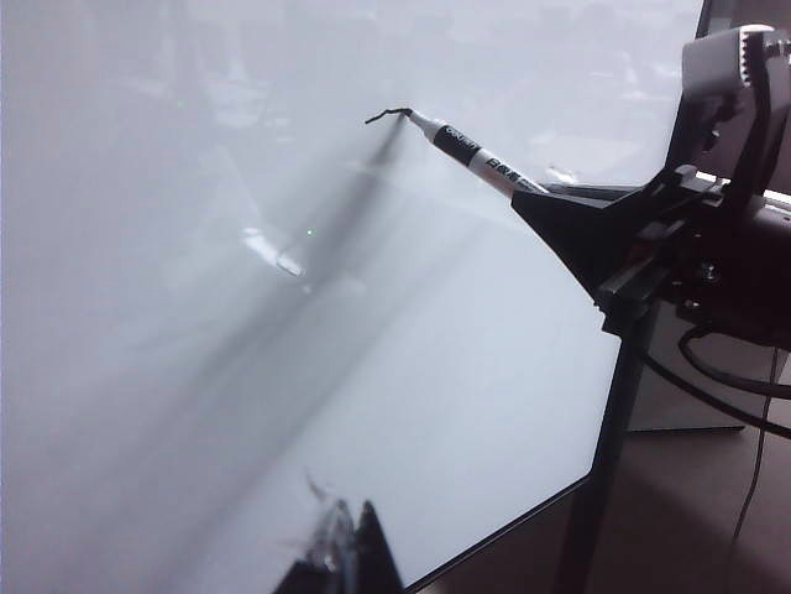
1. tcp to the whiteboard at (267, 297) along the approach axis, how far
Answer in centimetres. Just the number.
22.7
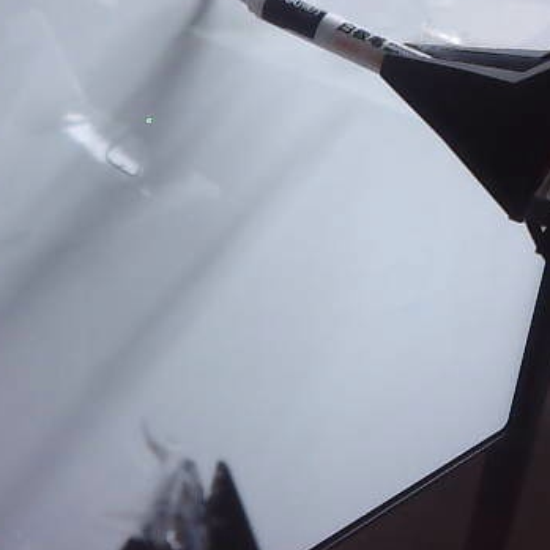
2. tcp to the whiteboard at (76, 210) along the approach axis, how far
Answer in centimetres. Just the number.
22.1
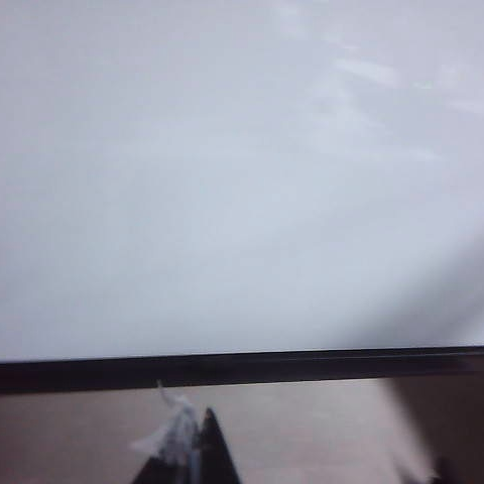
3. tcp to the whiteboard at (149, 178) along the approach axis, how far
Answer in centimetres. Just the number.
29.8
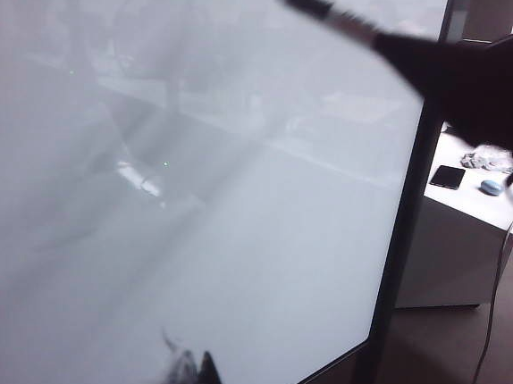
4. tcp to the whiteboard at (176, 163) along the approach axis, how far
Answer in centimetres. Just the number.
25.2
